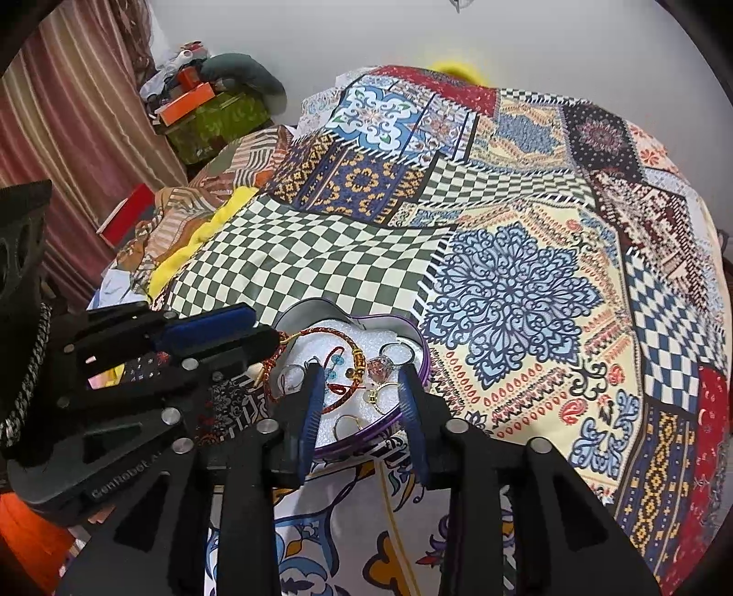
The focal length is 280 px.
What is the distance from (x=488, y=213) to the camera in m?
0.23

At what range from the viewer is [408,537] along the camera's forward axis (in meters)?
0.09

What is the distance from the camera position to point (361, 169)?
33.4cm

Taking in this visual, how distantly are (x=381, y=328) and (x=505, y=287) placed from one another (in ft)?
0.31

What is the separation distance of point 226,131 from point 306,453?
5.039ft

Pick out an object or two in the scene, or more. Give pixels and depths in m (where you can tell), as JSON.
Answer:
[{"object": "pink stone", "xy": [381, 365], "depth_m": 0.155}, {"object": "red braided bracelet", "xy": [328, 333]}]

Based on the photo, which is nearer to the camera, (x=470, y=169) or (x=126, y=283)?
(x=470, y=169)

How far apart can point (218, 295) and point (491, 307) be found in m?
0.23

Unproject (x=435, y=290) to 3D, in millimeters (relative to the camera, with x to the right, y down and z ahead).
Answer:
(54, -9, 191)

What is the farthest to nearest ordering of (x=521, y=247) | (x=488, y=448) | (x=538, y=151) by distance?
(x=538, y=151)
(x=521, y=247)
(x=488, y=448)

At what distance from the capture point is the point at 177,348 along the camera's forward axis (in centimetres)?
12.1

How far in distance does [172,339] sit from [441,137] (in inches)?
16.08

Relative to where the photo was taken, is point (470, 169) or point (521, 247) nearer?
point (521, 247)

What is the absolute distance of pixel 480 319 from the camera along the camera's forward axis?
0.563ft

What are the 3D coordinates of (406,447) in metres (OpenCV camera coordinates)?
(0.027, 0.079, 0.141)

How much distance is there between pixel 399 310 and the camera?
0.19 meters

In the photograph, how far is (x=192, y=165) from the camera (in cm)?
132.9

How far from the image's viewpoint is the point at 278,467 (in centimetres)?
6.5
